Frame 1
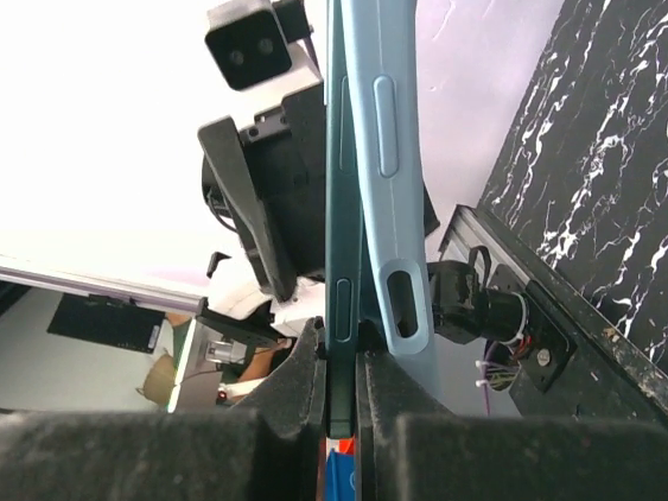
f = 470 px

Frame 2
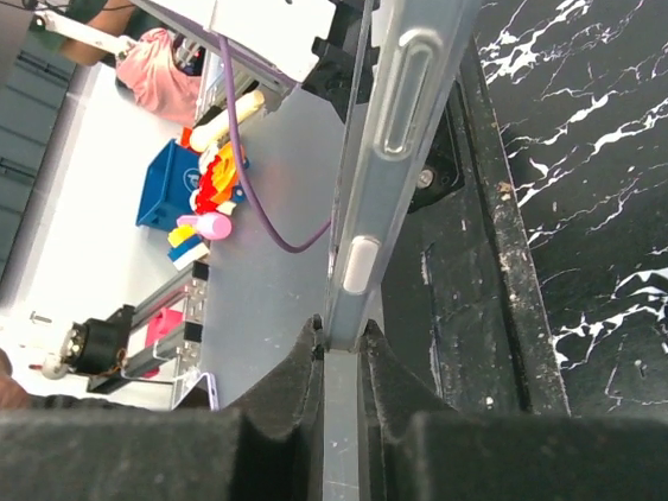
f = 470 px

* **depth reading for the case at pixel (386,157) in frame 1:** 0.09 meters
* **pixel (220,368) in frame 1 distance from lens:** 1.03 meters
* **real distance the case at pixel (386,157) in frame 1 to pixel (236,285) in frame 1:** 0.47 meters
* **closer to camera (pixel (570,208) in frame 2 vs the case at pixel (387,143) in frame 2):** the case at pixel (387,143) in frame 2
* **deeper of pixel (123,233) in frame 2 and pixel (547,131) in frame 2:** pixel (123,233) in frame 2
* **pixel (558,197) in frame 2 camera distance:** 0.34 meters
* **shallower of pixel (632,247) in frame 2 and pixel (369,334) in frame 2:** pixel (369,334) in frame 2
